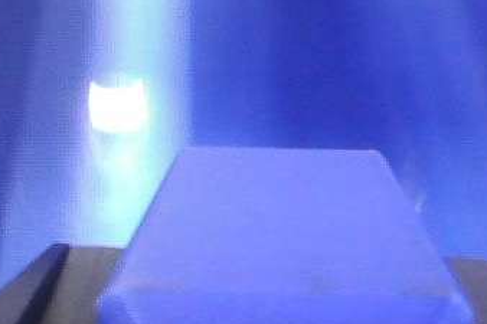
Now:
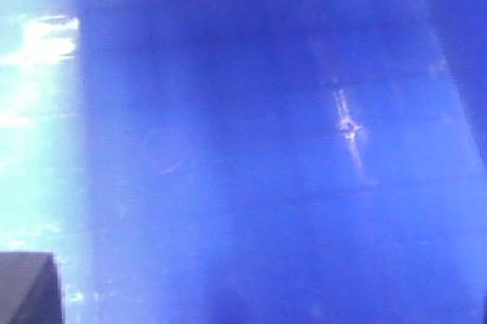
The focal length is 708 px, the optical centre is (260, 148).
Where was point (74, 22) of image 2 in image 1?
[185, 93]
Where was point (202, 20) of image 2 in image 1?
[293, 100]
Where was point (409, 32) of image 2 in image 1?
[474, 126]
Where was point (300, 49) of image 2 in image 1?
[377, 132]
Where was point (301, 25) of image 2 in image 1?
[379, 111]
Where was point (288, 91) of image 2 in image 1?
hidden
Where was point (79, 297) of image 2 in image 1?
out of view
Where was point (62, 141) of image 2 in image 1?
hidden
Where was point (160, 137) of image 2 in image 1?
hidden
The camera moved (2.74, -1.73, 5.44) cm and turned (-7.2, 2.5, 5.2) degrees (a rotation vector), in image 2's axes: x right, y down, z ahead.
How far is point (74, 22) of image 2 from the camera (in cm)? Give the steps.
Match in image 1: (185, 93)
Lens distortion: small
Without the rotation = (185, 93) rotated by (7.2, -2.5, -5.2) degrees = (143, 10)
Shift in x = 143 - 74 = 69 px
Pixels from centre = 143 - 260 = -117 px
Depth = (focal length * move right - pixels from centre * move ahead) / shift = (708 * 2.74 - (-117) * 5.44) / 69 = (1939.92 - (-636.48)) / 69 = 2576.4 / 69 = 37.3 cm
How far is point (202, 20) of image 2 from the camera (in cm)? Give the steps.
Match in image 1: (293, 100)
Lens distortion: small
Without the rotation = (293, 100) rotated by (7.2, -2.5, -5.2) degrees = (254, 8)
Shift in x = 254 - 202 = 52 px
Pixels from centre = 254 - 260 = -6 px
Depth = (focal length * move right - pixels from centre * move ahead) / shift = (708 * 2.74 - (-6) * 5.44) / 52 = (1939.92 - (-32.64)) / 52 = 1972.56 / 52 = 37.9 cm
